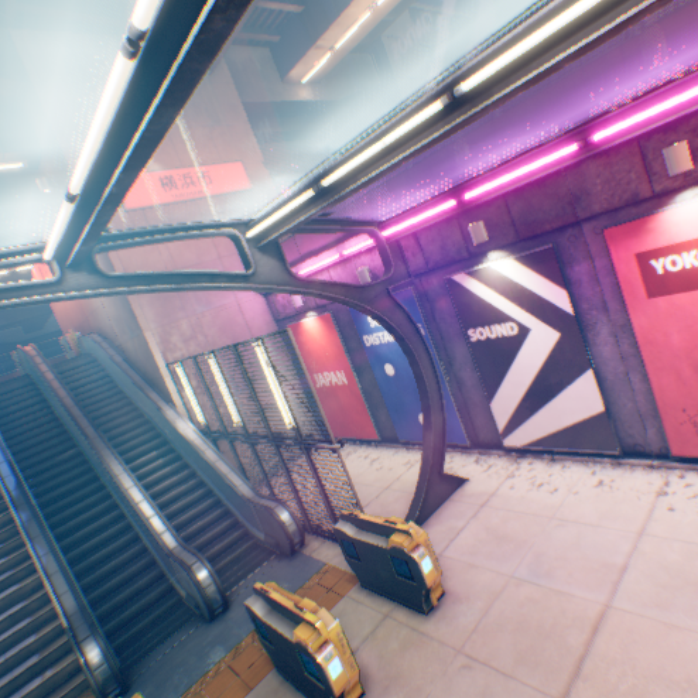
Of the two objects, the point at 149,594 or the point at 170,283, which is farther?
the point at 149,594

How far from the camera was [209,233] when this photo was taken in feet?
24.3

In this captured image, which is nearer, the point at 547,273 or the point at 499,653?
the point at 499,653

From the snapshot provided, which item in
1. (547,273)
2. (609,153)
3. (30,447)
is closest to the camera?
(609,153)

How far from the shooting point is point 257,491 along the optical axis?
37.9ft

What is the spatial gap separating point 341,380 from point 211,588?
23.2 ft

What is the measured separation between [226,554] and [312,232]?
26.3ft

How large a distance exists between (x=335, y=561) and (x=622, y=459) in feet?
20.1

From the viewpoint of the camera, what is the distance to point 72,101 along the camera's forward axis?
13.4 m

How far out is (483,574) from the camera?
7559 mm

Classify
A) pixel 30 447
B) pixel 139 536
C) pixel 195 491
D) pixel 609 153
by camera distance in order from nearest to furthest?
pixel 609 153
pixel 139 536
pixel 195 491
pixel 30 447

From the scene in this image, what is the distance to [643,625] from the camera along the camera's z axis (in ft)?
18.5

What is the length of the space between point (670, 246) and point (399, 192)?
5.69m

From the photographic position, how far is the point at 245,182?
16357mm

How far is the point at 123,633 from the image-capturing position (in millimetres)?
9940

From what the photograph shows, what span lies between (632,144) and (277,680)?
993 centimetres

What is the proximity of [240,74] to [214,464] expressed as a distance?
14.6m

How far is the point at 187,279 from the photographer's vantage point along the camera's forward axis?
7198 millimetres

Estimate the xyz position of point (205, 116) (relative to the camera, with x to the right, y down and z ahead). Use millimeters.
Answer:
(-5000, -8221, 15817)

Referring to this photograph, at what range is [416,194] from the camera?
10042 millimetres

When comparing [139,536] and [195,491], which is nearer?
[139,536]

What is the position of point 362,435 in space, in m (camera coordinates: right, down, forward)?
(0.49, 2.81, 15.07)

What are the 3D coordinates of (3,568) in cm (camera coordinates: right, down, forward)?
(-754, 478, 1066)
